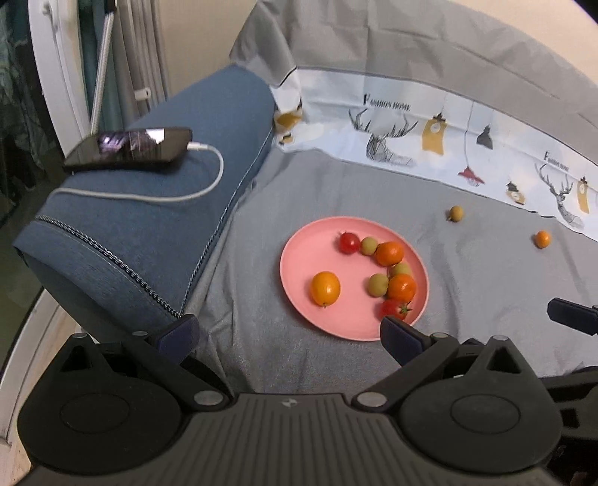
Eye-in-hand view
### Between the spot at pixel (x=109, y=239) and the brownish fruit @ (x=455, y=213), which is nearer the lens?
The spot at pixel (x=109, y=239)

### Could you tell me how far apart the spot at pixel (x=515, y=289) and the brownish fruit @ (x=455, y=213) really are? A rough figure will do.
18 centimeters

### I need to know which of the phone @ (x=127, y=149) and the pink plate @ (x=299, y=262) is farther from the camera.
The pink plate

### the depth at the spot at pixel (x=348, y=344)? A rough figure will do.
30 centimeters

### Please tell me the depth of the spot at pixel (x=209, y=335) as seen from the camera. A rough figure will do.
28 centimeters

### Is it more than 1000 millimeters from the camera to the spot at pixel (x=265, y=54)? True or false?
False

